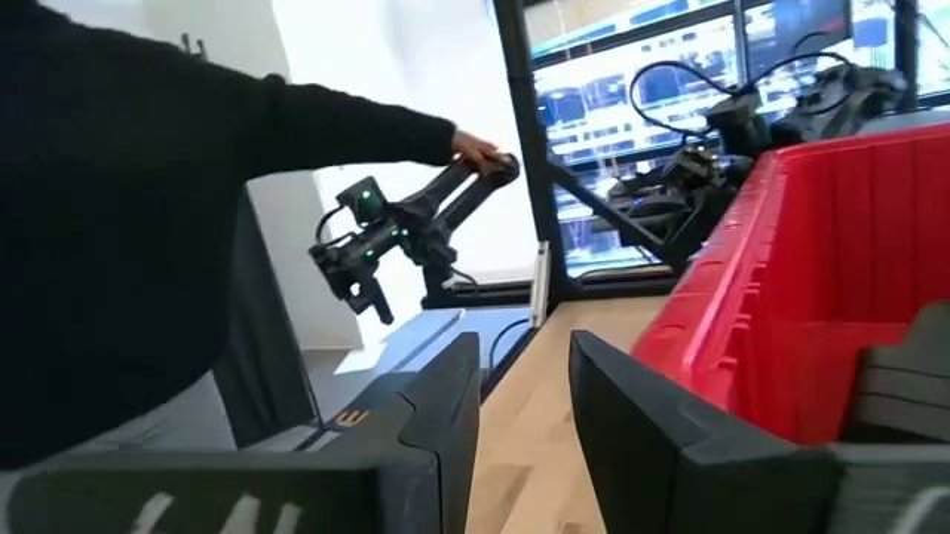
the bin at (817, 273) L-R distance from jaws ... right: 29.9 centimeters
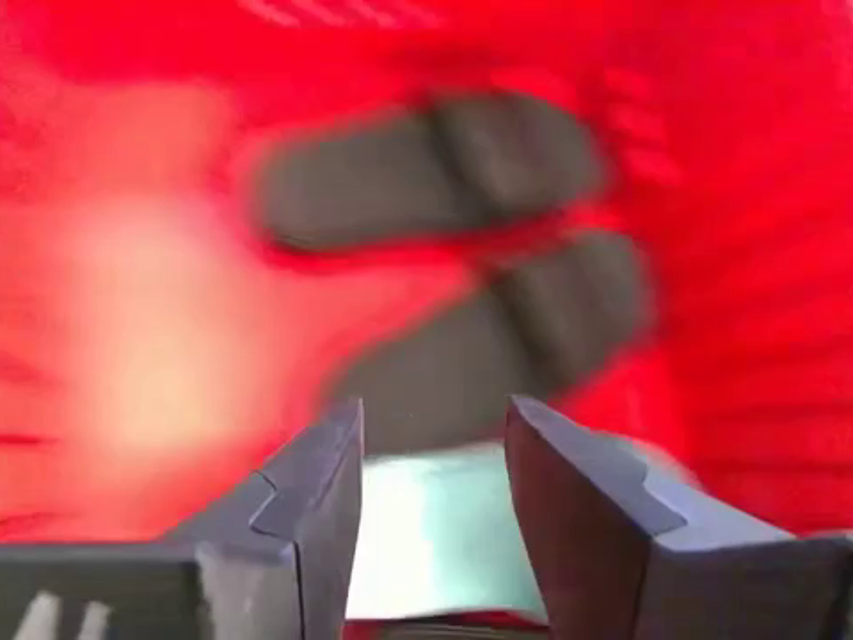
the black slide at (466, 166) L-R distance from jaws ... right: 4.5 centimeters
